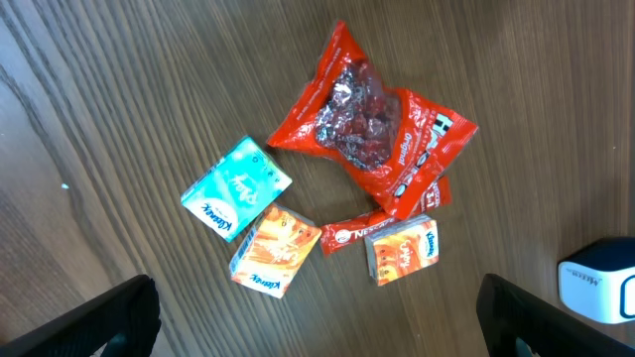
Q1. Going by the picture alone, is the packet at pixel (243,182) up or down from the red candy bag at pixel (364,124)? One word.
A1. down

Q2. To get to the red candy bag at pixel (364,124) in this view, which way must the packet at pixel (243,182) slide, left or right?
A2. right

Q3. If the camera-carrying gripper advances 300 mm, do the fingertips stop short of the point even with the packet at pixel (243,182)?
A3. No.

